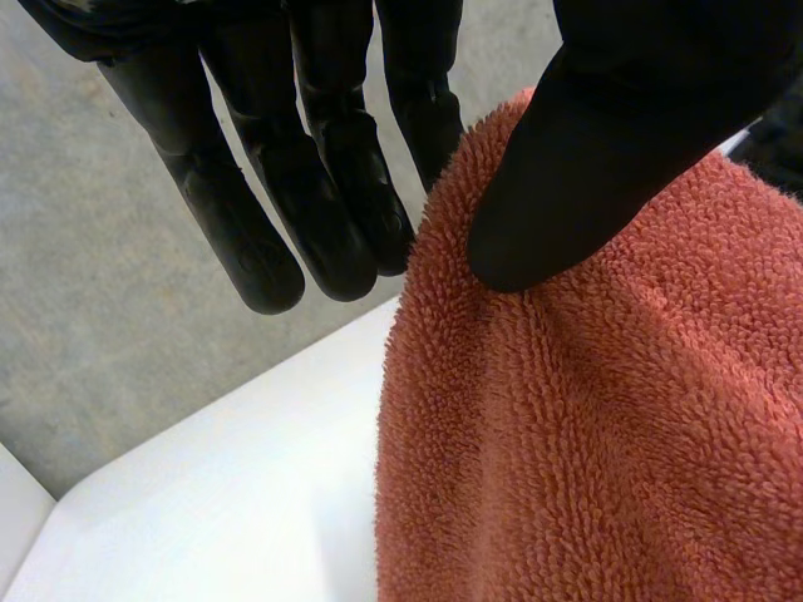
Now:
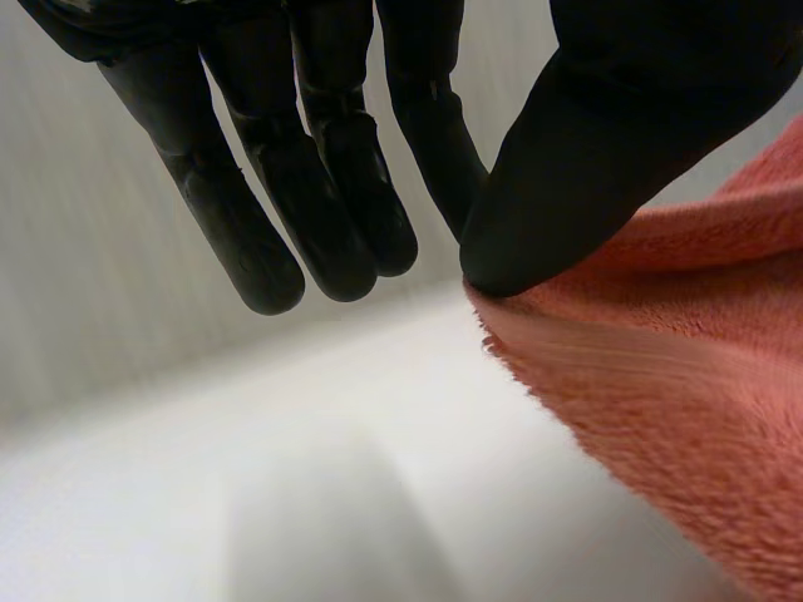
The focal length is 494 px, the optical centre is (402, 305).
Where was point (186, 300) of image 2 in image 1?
[228, 315]
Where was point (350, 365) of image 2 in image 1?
[371, 342]
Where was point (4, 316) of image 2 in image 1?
[91, 357]
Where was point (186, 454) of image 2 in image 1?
[263, 434]
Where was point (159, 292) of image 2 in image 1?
[206, 313]
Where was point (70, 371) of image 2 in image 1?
[151, 390]
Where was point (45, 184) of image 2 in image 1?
[99, 246]
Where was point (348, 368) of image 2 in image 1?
[370, 345]
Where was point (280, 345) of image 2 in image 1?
[310, 336]
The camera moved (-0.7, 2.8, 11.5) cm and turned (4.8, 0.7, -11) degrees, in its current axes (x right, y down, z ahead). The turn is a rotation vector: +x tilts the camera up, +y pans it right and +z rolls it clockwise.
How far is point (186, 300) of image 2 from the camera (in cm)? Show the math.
In image 1: (228, 315)
Lens distortion: small
Without the rotation = (228, 315) rotated by (-4.8, -0.7, 11) degrees = (218, 322)
Disparity in x = 218 - 186 = 32 px
Pixels from centre = 218 - 402 = -184 px
Depth = (focal length * move right - pixels from centre * move ahead) / disparity = (494 * (-0.7) - (-184) * 11.5) / 32 = (-345.8 - (-2116)) / 32 = 1770.2 / 32 = 55.3 cm
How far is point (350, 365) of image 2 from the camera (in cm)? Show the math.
In image 1: (371, 342)
Lens distortion: small
Without the rotation = (371, 342) rotated by (-4.8, -0.7, 11) degrees = (354, 376)
Disparity in y = 376 - 365 = 11 px
Pixels from centre = 376 - 305 = 71 px
Depth = (focal length * move down - pixels from centre * move ahead) / disparity = (494 * 2.8 - 71 * 11.5) / 11 = (1383.2 - 816.5) / 11 = 566.7 / 11 = 51.5 cm
